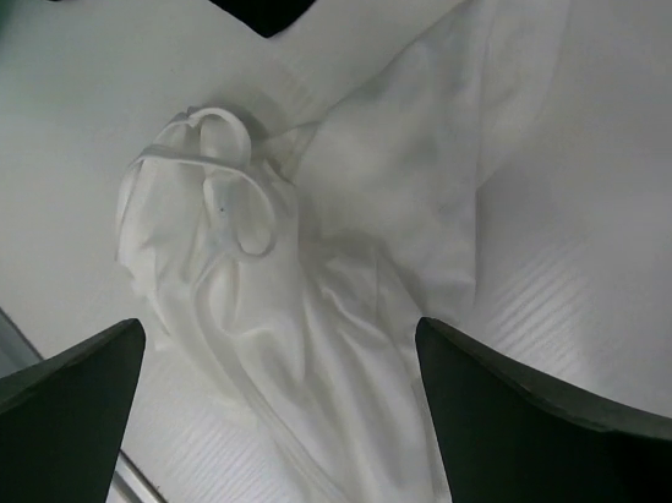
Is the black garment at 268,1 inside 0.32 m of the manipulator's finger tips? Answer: yes
